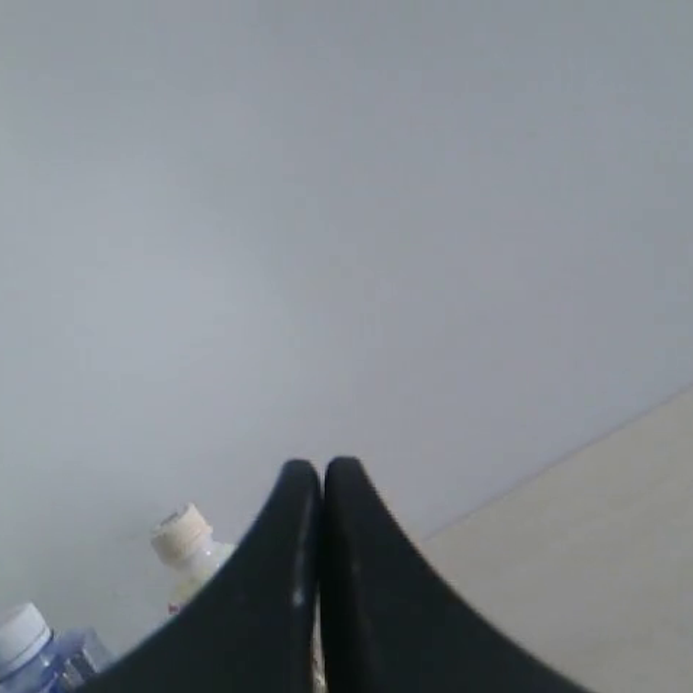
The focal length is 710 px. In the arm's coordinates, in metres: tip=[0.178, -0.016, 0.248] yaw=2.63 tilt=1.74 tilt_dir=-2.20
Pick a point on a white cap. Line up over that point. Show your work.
White cap: at (12, 641)
Going straight down, the gripper lands: below the picture
Gap right in the picture ~ -0.197 m
Gap up in the picture ~ 0.193 m
Picture right, in the arm's axes = (cos(yaw), sin(yaw)) = (cos(2.63), sin(2.63)) = (-0.872, 0.490)
Picture up, in the arm's axes = (-sin(yaw), cos(yaw)) = (-0.490, -0.872)
Move = gap right * picture right + gap up * picture up = -0.197 * (-0.872, 0.490) + 0.193 * (-0.490, -0.872) = (0.077, -0.265) m
Goal = tip + move = (0.178, -0.016) + (0.077, -0.265) = (0.255, -0.281) m
Length of the move = sqrt(0.077**2 + (-0.265)**2) = 0.276 m
Already lined up (within 0.02 m)? 0.276 >= 0.02, so no
